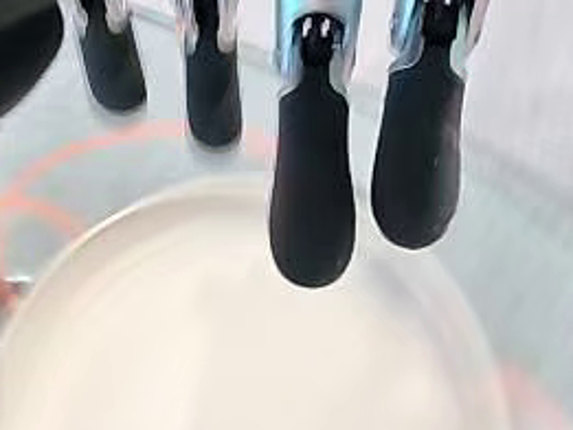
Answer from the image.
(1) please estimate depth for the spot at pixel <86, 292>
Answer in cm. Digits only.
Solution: 23.7
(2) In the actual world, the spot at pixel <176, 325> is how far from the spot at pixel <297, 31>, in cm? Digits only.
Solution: 14.2
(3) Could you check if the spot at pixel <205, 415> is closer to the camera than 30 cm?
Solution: Yep
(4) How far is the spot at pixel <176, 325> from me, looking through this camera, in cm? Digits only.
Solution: 24.0
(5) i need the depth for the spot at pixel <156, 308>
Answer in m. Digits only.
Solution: 0.241
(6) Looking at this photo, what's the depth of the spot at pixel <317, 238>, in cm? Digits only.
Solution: 11.8
